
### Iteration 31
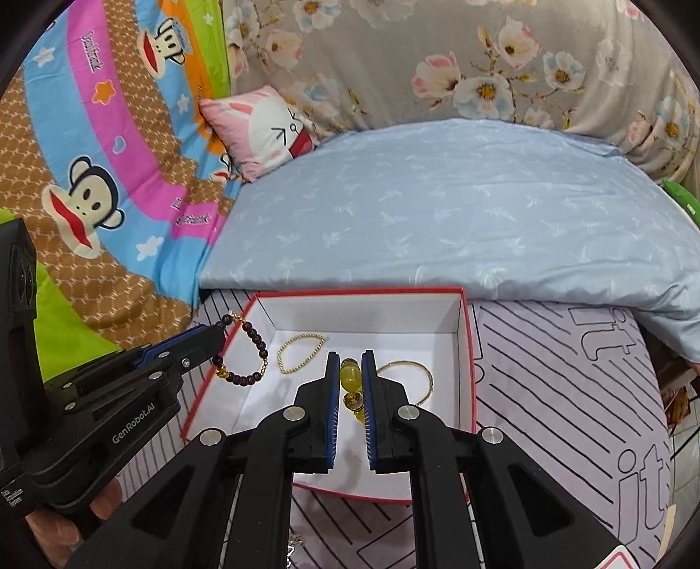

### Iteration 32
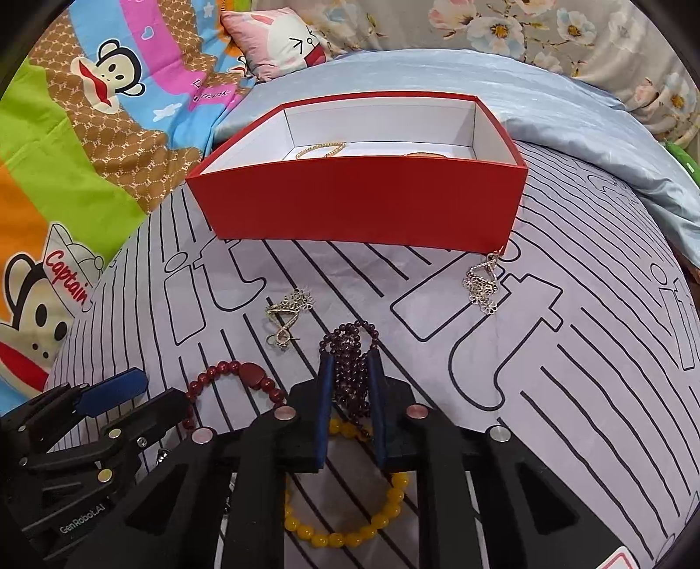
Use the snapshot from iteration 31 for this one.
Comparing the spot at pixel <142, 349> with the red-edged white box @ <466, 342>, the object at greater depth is the red-edged white box @ <466, 342>.
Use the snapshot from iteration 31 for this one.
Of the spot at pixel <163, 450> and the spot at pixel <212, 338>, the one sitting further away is the spot at pixel <163, 450>.
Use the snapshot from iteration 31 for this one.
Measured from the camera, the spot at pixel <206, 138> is 65.6 cm away.
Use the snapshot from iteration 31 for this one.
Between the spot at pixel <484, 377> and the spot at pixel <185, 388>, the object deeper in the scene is the spot at pixel <185, 388>.
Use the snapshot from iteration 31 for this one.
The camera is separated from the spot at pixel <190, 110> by 55.3 cm.
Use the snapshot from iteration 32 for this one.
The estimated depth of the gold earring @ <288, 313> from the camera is 15.7 cm.
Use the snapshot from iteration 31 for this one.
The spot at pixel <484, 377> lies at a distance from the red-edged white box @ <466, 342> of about 5.8 cm.
